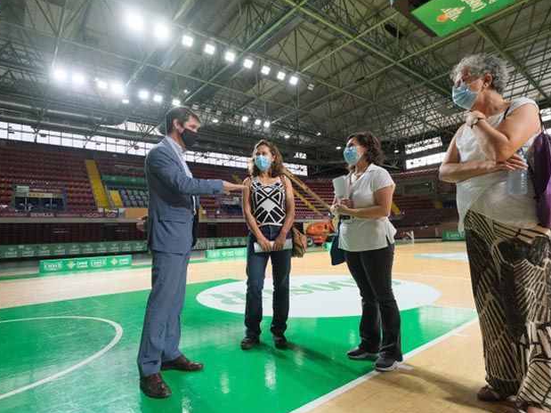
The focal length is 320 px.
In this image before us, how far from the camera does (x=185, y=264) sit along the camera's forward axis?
92.4 inches

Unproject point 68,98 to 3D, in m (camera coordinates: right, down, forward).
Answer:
(-10.78, -5.64, 15.84)

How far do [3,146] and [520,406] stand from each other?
24.8 metres

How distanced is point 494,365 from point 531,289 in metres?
0.55

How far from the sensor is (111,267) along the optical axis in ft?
36.5

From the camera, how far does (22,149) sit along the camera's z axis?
61.3ft

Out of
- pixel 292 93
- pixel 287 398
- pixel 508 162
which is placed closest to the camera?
pixel 508 162

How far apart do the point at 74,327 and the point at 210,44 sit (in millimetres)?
10422

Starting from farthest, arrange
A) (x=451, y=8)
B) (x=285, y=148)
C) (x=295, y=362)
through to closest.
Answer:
1. (x=285, y=148)
2. (x=451, y=8)
3. (x=295, y=362)

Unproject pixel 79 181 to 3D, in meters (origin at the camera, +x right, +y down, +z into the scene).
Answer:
(-12.08, -1.56, 18.77)

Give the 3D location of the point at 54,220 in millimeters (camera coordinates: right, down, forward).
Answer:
(-10139, 631, 13913)

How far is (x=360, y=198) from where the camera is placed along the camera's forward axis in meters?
2.53

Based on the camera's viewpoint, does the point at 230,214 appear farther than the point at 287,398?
Yes

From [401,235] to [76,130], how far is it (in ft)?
81.4

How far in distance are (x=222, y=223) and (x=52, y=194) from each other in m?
9.94

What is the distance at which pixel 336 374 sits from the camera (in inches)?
91.4

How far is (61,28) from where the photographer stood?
919 centimetres

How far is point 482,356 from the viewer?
267 cm

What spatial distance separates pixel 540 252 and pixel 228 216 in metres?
18.7

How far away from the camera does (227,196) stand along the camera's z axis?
22697 mm

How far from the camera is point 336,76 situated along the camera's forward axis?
1633 cm

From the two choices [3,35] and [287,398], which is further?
[3,35]

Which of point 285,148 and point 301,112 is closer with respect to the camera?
point 301,112
